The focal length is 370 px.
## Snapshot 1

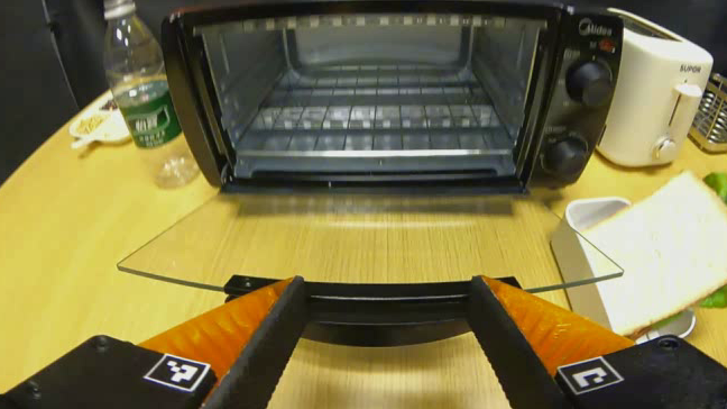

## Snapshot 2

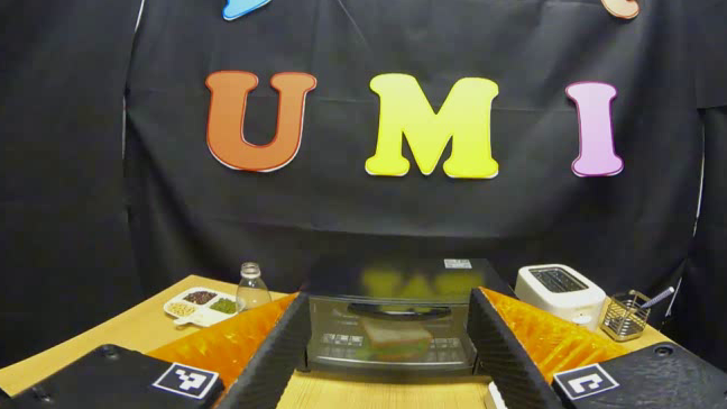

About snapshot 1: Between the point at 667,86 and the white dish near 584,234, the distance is 0.186 m.
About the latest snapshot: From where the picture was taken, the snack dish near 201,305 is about 0.713 m away.
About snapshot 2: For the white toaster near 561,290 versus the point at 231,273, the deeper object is the point at 231,273.
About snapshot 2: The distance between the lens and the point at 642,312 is 0.530 m.
